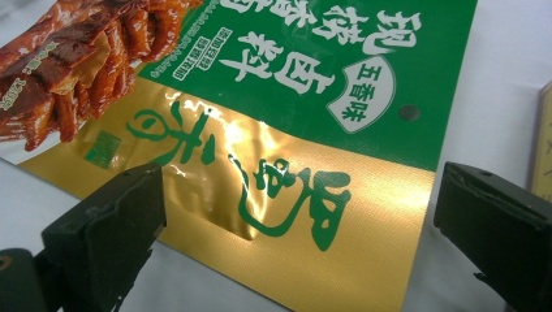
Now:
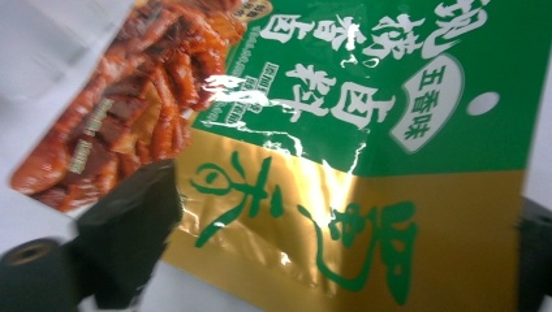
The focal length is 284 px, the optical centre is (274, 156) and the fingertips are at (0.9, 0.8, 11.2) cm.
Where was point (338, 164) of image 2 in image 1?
[274, 123]
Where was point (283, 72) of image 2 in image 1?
[235, 37]
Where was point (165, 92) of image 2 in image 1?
[117, 42]
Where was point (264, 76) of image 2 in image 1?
[217, 38]
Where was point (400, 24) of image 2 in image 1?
[348, 14]
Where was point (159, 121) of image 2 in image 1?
[105, 67]
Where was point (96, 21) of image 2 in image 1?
out of view
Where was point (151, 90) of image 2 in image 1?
[102, 38]
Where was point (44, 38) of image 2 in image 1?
out of view
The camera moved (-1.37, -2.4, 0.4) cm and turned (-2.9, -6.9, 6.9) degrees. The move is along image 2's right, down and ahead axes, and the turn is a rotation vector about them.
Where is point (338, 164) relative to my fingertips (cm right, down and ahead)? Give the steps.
Match in image 1: (274, 123)
Lens distortion: small
With the camera's turn undone = (274, 123) rotated by (2.9, 6.9, -6.9) degrees = (304, 106)
Disparity in y = 106 - 164 = -58 px
Pixels from centre = 106 - 156 = -50 px
Depth = (focal length * move down - pixels from centre * move ahead) / disparity = (284 * (-2.4) - (-50) * 0.4) / (-58) = (-681.6 - (-20)) / (-58) = -661.6 / (-58) = 11.4 cm
Right of the camera = (x - centre x) * depth / focal length = (338 - 274) * 11.4 / 284 = 2.6 cm
Down from the camera = (y - centre y) * depth / focal length = (164 - 156) * 11.4 / 284 = 0.3 cm
From the fingertips = (right, down, depth) - fingertips = (2.6, 0.3, 11.4) - (0.9, 0.8, 11.2) = (1.7, -0.5, 0.2) cm
If I closed now, would that point be between the fingertips? yes
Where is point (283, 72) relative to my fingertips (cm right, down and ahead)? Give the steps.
Match in image 1: (235, 37)
Lens distortion: small
With the camera's turn undone = (235, 37) rotated by (2.9, 6.9, -6.9) degrees = (254, 25)
Disparity in y = 25 - 72 = -47 px
Pixels from centre = 25 - 156 = -131 px
Depth = (focal length * move down - pixels from centre * move ahead) / disparity = (284 * (-2.4) - (-131) * 0.4) / (-47) = (-681.6 - (-52.4)) / (-47) = -629.2 / (-47) = 13.4 cm
Right of the camera = (x - centre x) * depth / focal length = (283 - 274) * 13.4 / 284 = 0.4 cm
Down from the camera = (y - centre y) * depth / focal length = (72 - 156) * 13.4 / 284 = -4.0 cm
From the fingertips = (right, down, depth) - fingertips = (0.4, -4.0, 13.4) - (0.9, 0.8, 11.2) = (-0.5, -4.8, 2.2) cm
If I closed now, would that point be between the fingertips? no
